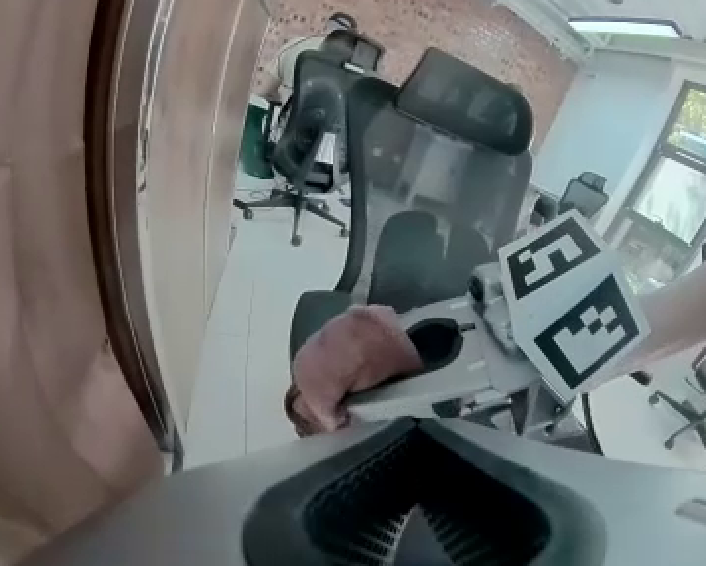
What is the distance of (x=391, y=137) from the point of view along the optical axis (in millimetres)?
566

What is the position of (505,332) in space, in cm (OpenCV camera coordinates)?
(8.8, 3.0, 15.6)

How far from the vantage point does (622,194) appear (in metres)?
2.176

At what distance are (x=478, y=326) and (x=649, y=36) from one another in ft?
13.538

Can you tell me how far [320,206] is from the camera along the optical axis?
2060mm

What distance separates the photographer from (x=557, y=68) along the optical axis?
2.528 meters

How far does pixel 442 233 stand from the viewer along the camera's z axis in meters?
0.633

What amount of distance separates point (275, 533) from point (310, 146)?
162.1 cm

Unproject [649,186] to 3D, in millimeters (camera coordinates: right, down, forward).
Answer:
(2961, -1000, 2012)

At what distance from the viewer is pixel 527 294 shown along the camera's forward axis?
13.6 centimetres

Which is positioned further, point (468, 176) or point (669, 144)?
point (669, 144)

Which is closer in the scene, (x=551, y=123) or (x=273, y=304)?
(x=273, y=304)

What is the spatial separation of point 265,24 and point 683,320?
39.21 inches

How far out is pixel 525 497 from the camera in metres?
0.052

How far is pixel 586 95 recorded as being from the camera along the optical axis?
2.451 meters

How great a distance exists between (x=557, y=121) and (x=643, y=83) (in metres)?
1.144

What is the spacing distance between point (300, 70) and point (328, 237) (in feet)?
3.097

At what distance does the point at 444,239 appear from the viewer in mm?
636

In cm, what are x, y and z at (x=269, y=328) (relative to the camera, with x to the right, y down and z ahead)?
(-31.2, 16.7, 110.8)

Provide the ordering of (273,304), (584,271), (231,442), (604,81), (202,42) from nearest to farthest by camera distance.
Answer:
(584,271) → (202,42) → (231,442) → (273,304) → (604,81)

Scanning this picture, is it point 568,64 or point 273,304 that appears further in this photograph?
point 568,64

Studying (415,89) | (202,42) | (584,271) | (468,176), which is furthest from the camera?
(468,176)

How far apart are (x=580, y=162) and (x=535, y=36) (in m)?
1.560
